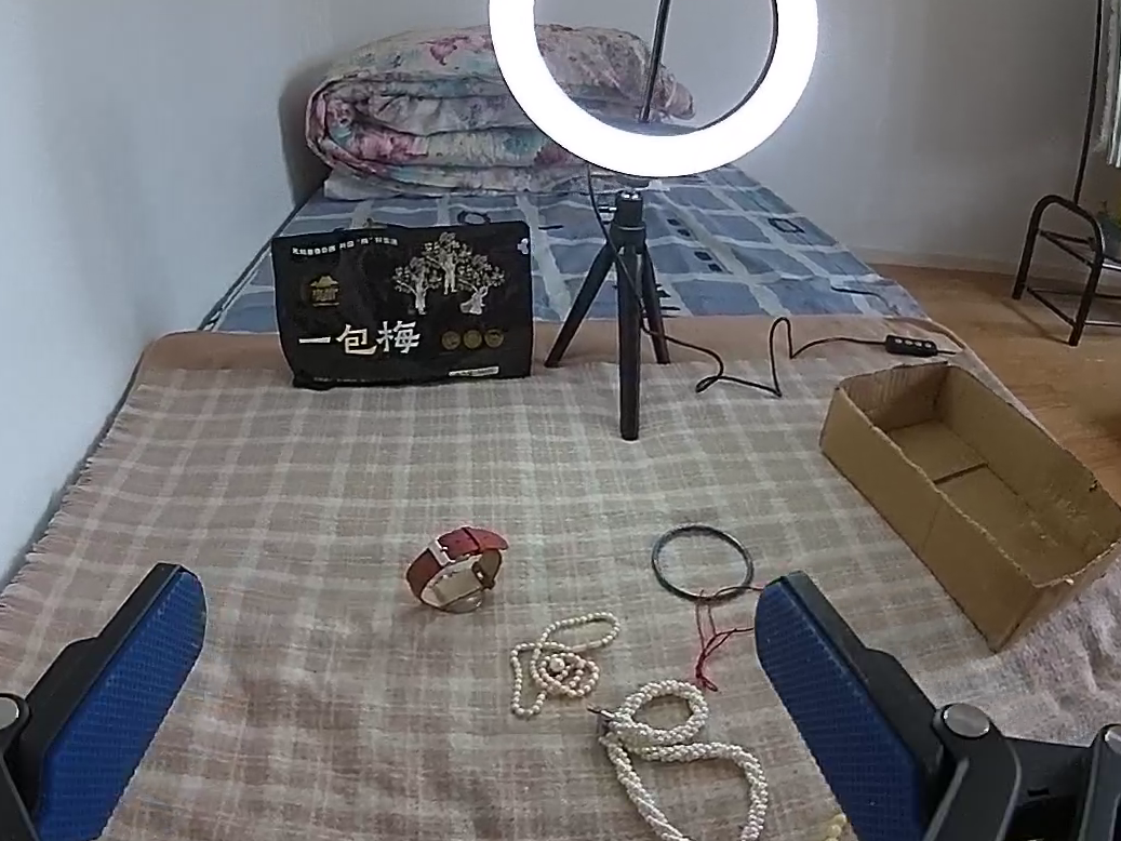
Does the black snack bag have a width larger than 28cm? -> no
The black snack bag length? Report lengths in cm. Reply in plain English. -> My estimate is 23cm.
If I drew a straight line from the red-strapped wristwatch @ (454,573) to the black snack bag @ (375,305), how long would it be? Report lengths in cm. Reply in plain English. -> Straight line: 28cm.
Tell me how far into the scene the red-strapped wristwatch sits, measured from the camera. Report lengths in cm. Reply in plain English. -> Roughly 40cm.
